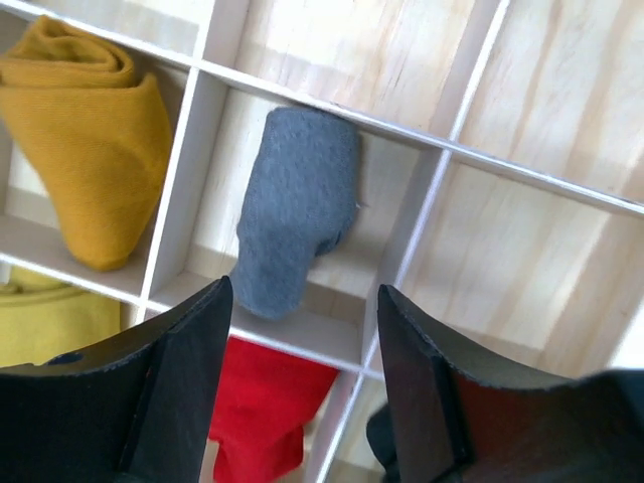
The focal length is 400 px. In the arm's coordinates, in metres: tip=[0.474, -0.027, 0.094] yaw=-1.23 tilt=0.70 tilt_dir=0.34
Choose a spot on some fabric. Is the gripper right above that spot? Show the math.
Fabric: at (91, 125)
Where the gripper would land: (308, 270)
Gap right in the picture ~ -0.086 m
Gap up in the picture ~ 0.062 m
Picture right, in the arm's axes = (cos(yaw), sin(yaw)) = (cos(-1.23), sin(-1.23)) = (0.334, -0.942)
Picture up, in the arm's axes = (-sin(yaw), cos(yaw)) = (0.942, 0.334)
Move = gap right * picture right + gap up * picture up = -0.086 * (0.334, -0.942) + 0.062 * (0.942, 0.334) = (0.030, 0.102) m
New position = tip + move = (0.474, -0.027) + (0.030, 0.102) = (0.504, 0.075) m
Distance to move = sqrt(0.030**2 + 0.102**2) = 0.106 m
Lined up (within 0.02 m)? 0.106 >= 0.02, so no
